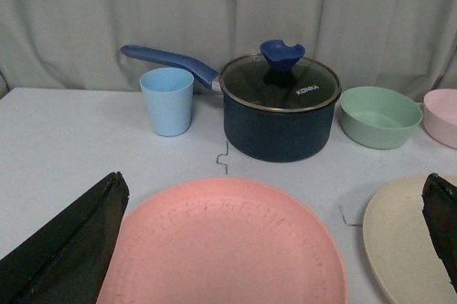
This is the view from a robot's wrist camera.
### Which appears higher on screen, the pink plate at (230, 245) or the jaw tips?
The jaw tips are higher in the frame.

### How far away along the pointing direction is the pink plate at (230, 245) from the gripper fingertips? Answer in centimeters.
Something like 17.7 centimeters.

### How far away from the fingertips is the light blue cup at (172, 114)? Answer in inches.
About 17.1 inches.

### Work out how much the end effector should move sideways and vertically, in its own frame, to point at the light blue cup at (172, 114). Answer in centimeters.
Go 9.6 centimeters to the left and 21.3 centimeters down.

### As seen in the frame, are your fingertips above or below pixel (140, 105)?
The fingertips appear below pixel (140, 105) in the frame.

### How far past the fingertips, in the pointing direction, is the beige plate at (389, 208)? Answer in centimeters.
Approx. 21.9 centimeters.

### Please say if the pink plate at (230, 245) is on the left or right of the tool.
Left, I think.

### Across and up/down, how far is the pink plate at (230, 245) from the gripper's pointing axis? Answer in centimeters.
In the gripper's own frame, pointing the fingers straight at the pink plate at (230, 245) calls for a shift of 1.1 centimeters to the left and 25.5 centimeters down.

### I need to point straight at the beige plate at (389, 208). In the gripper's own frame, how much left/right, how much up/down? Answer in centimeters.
In gripper coordinates, pointing the fingers straight at the beige plate at (389, 208) calls for a shift of 17.0 centimeters to the right and 24.6 centimeters down.

